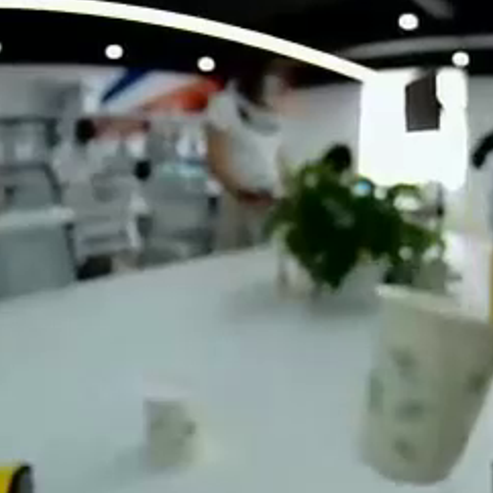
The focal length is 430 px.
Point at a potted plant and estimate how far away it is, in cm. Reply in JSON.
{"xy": [341, 225], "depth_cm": 81.2}
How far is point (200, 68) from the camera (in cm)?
535.9
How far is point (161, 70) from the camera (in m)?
5.110
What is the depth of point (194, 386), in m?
0.607
